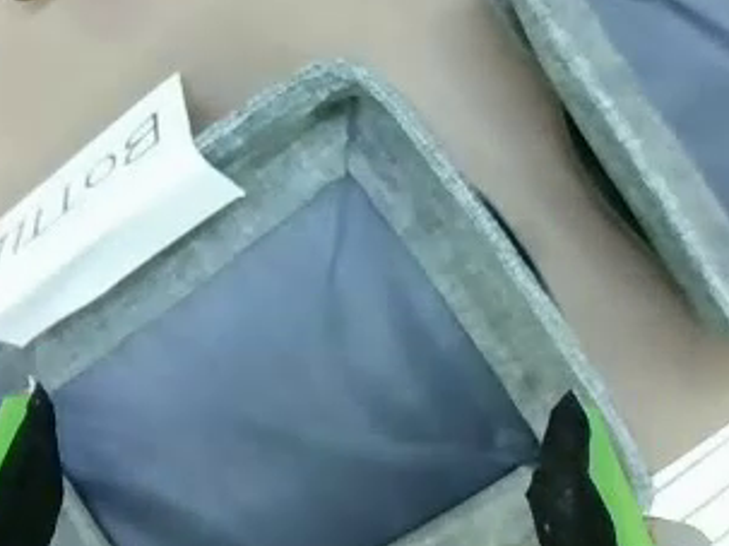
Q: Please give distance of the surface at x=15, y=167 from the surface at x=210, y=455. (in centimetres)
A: about 16.7 centimetres
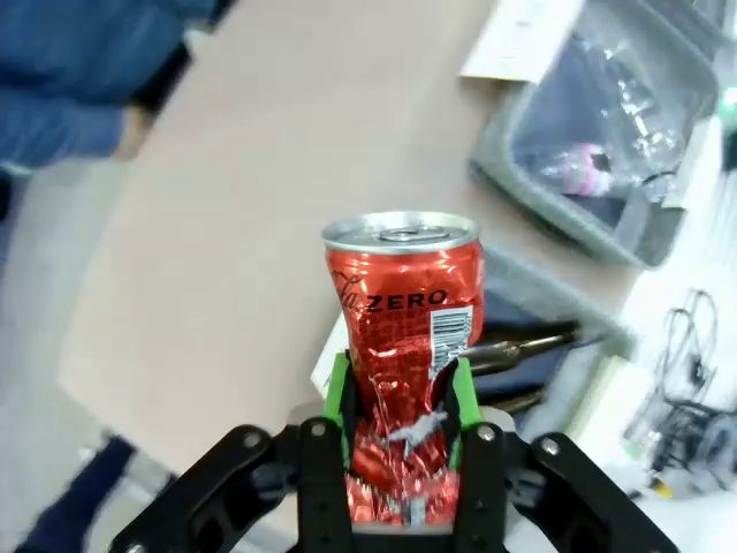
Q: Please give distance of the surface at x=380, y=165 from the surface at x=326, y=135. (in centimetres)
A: about 6.7 centimetres
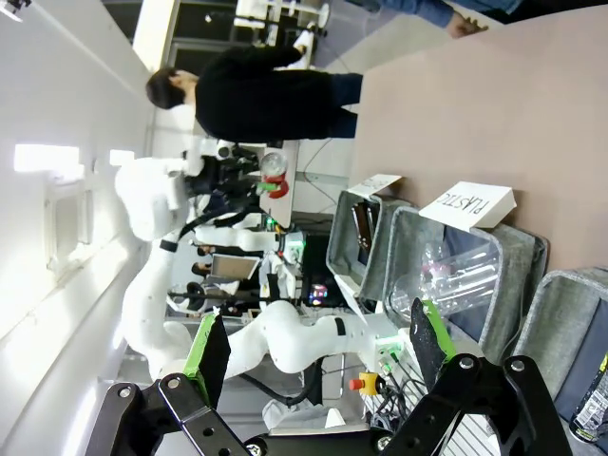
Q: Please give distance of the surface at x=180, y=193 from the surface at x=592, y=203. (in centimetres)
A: about 67.9 centimetres
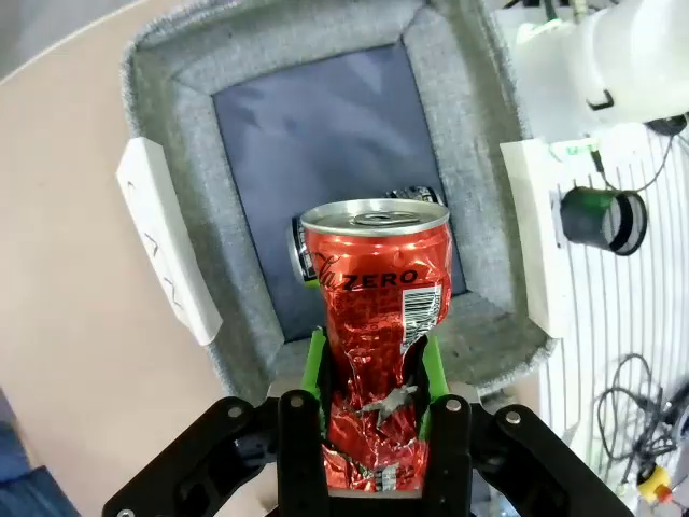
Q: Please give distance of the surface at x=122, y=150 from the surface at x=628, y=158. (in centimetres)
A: about 56.3 centimetres
